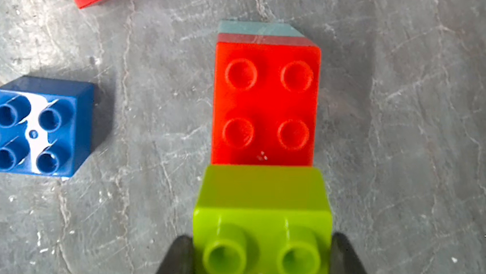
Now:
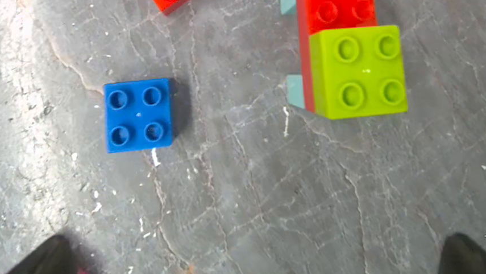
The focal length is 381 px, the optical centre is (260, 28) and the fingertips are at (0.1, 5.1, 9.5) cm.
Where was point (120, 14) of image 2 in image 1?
out of view
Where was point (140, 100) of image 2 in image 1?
[34, 121]
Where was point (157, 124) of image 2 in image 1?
[53, 153]
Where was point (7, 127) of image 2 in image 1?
out of view
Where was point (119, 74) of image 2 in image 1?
[28, 67]
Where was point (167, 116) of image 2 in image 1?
[70, 141]
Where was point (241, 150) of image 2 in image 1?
[167, 184]
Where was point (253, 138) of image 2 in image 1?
[184, 173]
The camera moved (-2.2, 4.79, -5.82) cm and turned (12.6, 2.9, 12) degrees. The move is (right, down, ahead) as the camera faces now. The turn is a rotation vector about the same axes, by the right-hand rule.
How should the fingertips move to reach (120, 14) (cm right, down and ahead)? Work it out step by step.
Match in image 1: out of view, so can't triangulate
Depth ≈ 21.2 cm
Right of the camera = (x − centre x) × depth ÷ focal length = (120 − 260) × 21.2 ÷ 381 = -7.8 cm
Down from the camera = (y − centre y) × depth ÷ focal length = (14 − 28) × 21.2 ÷ 381 = -0.8 cm
From the fingertips = (right, down, depth) − fingertips = (-7.8, -0.8, 21.2) − (0.1, 5.1, 9.5) = (-7.9, -5.9, 11.7) cm
Between the fingers? no
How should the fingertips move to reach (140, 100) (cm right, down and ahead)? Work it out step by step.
Match in image 1: (34, 121)
Lens distortion: small
With the camera's turn undone = (34, 121) rotated by (-12.6, -2.9, -12) degrees = (20, 276)
Shift in y = 276 − 100 = 176 px
Pixels from centre = 276 − 28 = 248 px
Depth = (focal length × move down − pixels from centre × move ahead) ÷ shift = (381 × 4.79 − 248 × (-5.82)) ÷ 176 = (1824.99 − (-1443.36)) ÷ 176 = 3268.35 ÷ 176 = 18.6 cm
Right of the camera ≈ -5.8 cm
Down from the camera ≈ 3.2 cm
From the fingertips = (right, down, depth) − fingertips = (-5.8, 3.2, 18.6) − (0.1, 5.1, 9.5) = (-5.9, -1.9, 9.1) cm
Between the fingers? no
